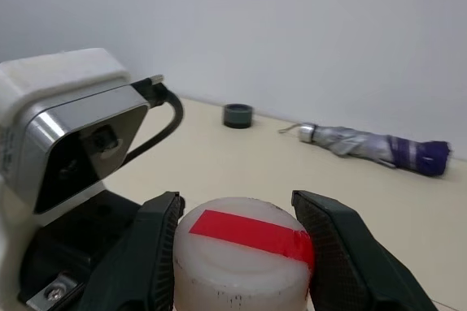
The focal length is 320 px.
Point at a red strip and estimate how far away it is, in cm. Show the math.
Pixel: (251, 232)
Edge pixels: (200, 216), (313, 253)
Size in the image = sqrt((313 - 200)^2 + (253 - 216)^2) = 119 px
Physical size: about 3.1 cm
Distance from the camera = focal length * physical size / size in the image = 320 * 3.1 / 119 = 8.3 cm
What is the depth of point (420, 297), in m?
0.061
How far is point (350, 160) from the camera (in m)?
0.546
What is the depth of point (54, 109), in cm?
9.4
